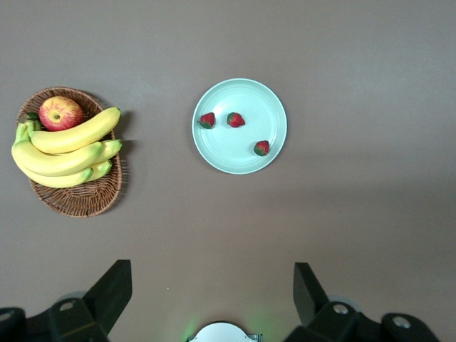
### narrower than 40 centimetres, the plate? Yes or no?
Yes.

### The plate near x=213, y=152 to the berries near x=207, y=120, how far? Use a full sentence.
The real-world distance between the plate and the berries is approximately 7.5 centimetres.

